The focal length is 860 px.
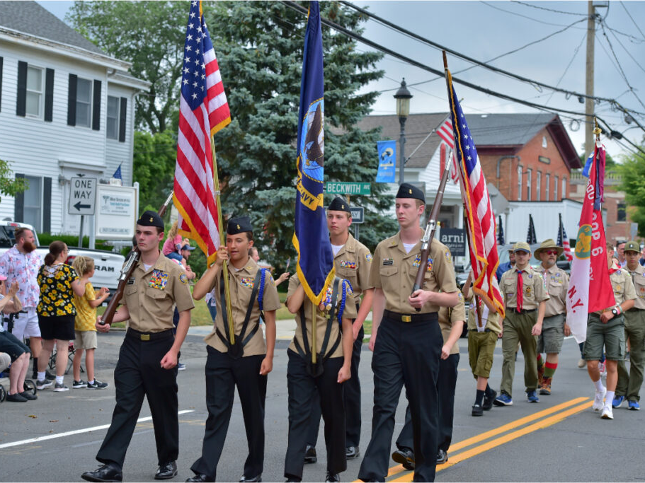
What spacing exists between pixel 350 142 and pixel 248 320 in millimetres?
22448

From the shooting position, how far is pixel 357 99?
94.2 feet

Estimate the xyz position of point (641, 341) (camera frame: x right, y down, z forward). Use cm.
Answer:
(414, 130, 1127)

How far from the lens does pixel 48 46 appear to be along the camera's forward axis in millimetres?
28102

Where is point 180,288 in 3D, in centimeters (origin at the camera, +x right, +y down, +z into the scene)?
(-113, 38, 685)

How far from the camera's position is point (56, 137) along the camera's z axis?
29.0 metres

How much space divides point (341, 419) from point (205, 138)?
2683 millimetres

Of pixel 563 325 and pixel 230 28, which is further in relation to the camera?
pixel 230 28

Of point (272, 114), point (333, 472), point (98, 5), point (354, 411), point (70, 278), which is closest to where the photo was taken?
point (333, 472)

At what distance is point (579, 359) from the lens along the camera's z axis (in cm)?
1676

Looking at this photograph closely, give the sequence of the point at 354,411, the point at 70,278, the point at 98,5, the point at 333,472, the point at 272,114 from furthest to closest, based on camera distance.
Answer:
1. the point at 98,5
2. the point at 272,114
3. the point at 70,278
4. the point at 354,411
5. the point at 333,472

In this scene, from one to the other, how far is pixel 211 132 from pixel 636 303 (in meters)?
6.73

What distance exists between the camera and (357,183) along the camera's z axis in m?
17.9

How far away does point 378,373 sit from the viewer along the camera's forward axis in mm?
6567

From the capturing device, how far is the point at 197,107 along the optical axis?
7.57 metres

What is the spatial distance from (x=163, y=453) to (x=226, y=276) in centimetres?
154

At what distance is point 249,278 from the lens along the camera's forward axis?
6.69 metres

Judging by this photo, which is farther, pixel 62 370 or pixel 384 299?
pixel 62 370

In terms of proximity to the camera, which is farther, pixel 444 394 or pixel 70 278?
pixel 70 278

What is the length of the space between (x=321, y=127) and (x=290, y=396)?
216 centimetres

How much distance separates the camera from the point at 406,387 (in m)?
6.48

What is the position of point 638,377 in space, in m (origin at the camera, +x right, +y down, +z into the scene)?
(4.01, 1.73, 11.00)

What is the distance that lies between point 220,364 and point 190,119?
2269mm
